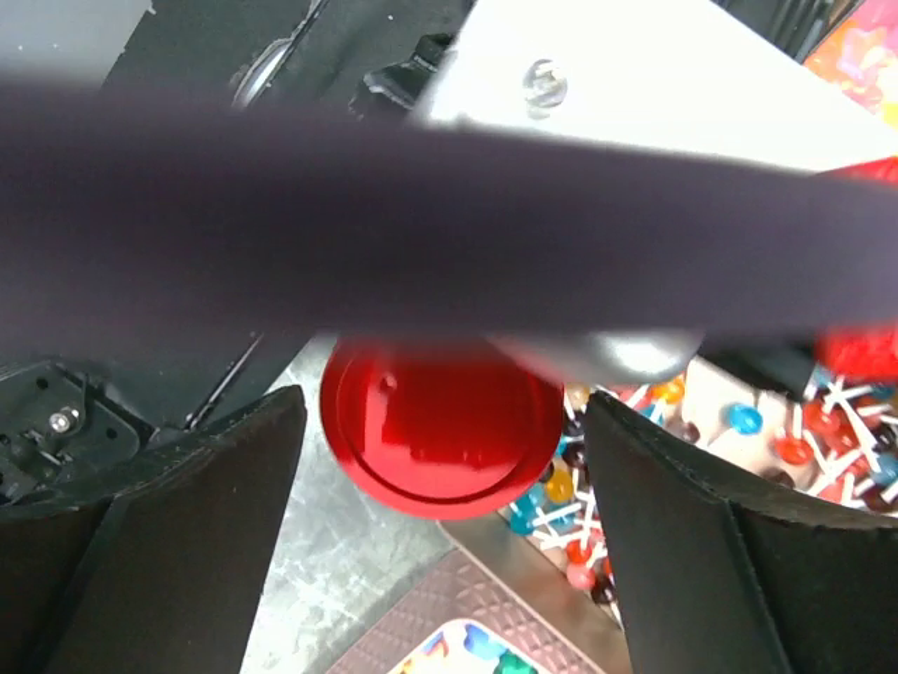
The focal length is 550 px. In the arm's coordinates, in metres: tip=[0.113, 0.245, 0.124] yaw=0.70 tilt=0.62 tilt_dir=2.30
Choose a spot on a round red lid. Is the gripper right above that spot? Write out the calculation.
Round red lid: at (444, 434)
Going straight down, the gripper lands at: (440, 403)
Gap right in the picture ~ 0.002 m
Gap up in the picture ~ -0.007 m
Picture right, in the arm's axes = (cos(yaw), sin(yaw)) = (cos(0.70), sin(0.70)) = (0.765, 0.644)
Picture up, in the arm's axes = (-sin(yaw), cos(yaw)) = (-0.644, 0.765)
Move = gap right * picture right + gap up * picture up = 0.002 * (0.765, 0.644) + (-0.007) * (-0.644, 0.765) = (0.006, -0.004) m
Goal = tip + move = (0.113, 0.245) + (0.006, -0.004) = (0.119, 0.241) m
Length of the move = sqrt(0.006**2 + (-0.004)**2) = 0.007 m
Lined up (within 0.02 m)? 0.007 < 0.02, so yes
